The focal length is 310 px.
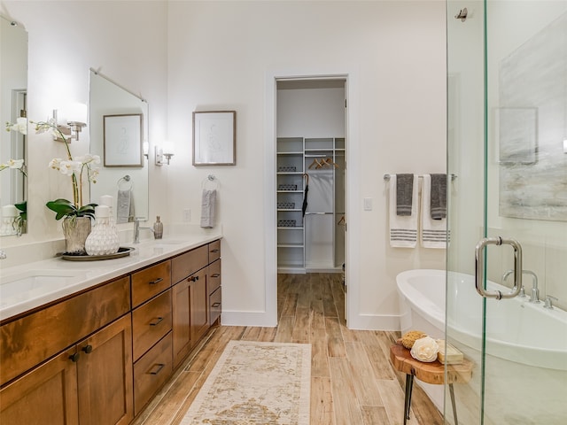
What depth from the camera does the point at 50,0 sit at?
1.70 meters

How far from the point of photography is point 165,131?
9.82 feet

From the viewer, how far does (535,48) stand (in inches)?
49.9

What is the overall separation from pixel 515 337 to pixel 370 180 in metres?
1.82

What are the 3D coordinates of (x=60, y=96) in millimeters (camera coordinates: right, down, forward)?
(-1272, -665, 1773)

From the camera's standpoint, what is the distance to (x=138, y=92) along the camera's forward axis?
2.56 m

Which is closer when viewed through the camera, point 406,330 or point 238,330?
point 406,330

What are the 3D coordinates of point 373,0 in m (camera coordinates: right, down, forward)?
(0.83, -1.96, 2.86)

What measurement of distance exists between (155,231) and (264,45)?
78.1 inches

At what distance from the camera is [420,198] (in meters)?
2.79

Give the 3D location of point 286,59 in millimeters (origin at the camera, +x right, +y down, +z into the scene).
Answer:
(29, -1438, 2922)

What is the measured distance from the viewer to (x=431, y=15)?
2816mm

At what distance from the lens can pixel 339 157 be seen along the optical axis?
5.09 m

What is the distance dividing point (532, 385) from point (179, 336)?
1.83m

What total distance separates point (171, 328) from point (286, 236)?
11.1 ft

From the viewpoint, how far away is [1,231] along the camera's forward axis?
1441mm

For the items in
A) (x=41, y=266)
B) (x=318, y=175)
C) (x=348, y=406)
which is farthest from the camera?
(x=318, y=175)

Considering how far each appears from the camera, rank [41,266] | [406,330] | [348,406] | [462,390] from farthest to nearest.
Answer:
[406,330] > [348,406] > [41,266] > [462,390]

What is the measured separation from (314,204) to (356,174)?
2288 mm

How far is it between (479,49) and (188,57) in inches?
105

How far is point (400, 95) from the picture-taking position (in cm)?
283

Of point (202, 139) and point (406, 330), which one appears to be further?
point (202, 139)

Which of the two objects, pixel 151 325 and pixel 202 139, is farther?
pixel 202 139
